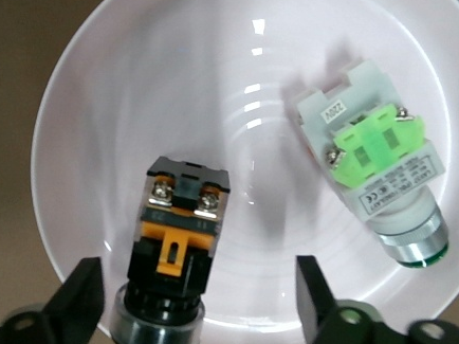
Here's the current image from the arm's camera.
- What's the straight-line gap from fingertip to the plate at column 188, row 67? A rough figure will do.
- My estimate: 8 cm.
